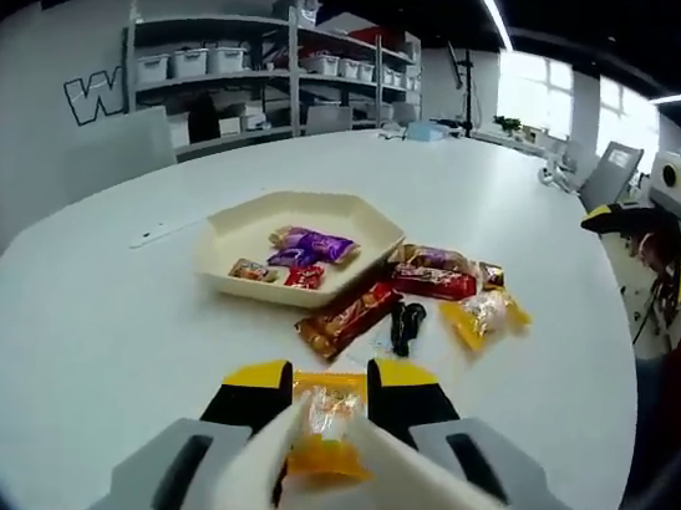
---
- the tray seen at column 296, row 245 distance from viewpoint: 0.25 m
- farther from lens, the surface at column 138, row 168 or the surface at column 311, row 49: the surface at column 311, row 49
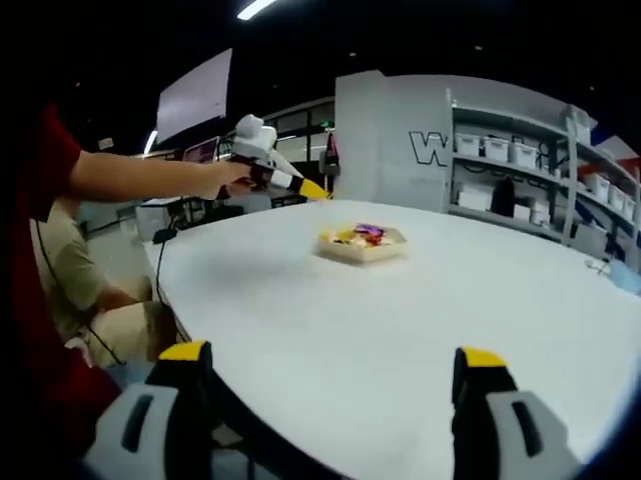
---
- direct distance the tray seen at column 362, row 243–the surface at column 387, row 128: 2.52 m
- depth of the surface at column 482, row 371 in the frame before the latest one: 0.15 m
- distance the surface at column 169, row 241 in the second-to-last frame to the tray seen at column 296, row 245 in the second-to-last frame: 0.18 m
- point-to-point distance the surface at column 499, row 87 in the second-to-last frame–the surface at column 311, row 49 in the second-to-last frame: 3.73 m
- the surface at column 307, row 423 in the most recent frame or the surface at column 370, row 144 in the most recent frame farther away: the surface at column 370, row 144 in the most recent frame
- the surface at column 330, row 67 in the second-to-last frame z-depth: 2.30 m
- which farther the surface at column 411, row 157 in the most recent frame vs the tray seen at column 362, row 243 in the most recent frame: the surface at column 411, row 157 in the most recent frame
